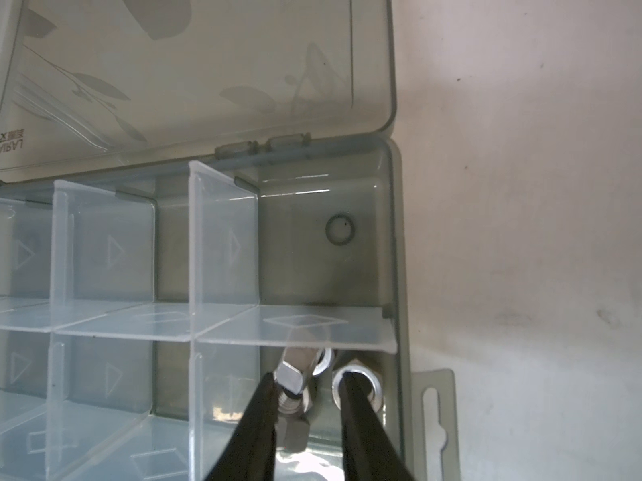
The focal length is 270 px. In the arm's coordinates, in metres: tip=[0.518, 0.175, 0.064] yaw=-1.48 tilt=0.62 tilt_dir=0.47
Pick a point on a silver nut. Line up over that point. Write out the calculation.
Silver nut: pixel (292, 428)
Spot straight below the gripper: (315, 373)
Gap right in the image: about -0.012 m
Gap up in the image: about -0.027 m
Image right, in the arm's axes = (cos(yaw), sin(yaw)) = (cos(-1.48), sin(-1.48)) = (0.091, -0.996)
Image up, in the arm's axes = (-sin(yaw), cos(yaw)) = (0.996, 0.091)
Move = gap right * image right + gap up * image up = -0.012 * (0.091, -0.996) + (-0.027) * (0.996, 0.091) = (-0.028, 0.009) m
Goal = tip + move = (0.518, 0.175) + (-0.028, 0.009) = (0.490, 0.184) m
Distance to move = sqrt((-0.028)^2 + 0.009^2) = 0.029 m
Lined up before moving (within 0.02 m)? 0.029 >= 0.02, so no
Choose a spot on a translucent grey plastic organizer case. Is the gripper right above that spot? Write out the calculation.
Translucent grey plastic organizer case: pixel (70, 204)
Spot straight below the gripper: (315, 373)
Gap right in the image: about -0.109 m
Gap up in the image: about 0.066 m
Image right, in the arm's axes = (cos(yaw), sin(yaw)) = (cos(-1.48), sin(-1.48)) = (0.091, -0.996)
Image up, in the arm's axes = (-sin(yaw), cos(yaw)) = (0.996, 0.091)
Move = gap right * image right + gap up * image up = -0.109 * (0.091, -0.996) + 0.066 * (0.996, 0.091) = (0.056, 0.115) m
Goal = tip + move = (0.518, 0.175) + (0.056, 0.115) = (0.574, 0.290) m
Distance to move = sqrt(0.056^2 + 0.115^2) = 0.128 m
Lined up (within 0.02 m)? 0.128 >= 0.02, so no
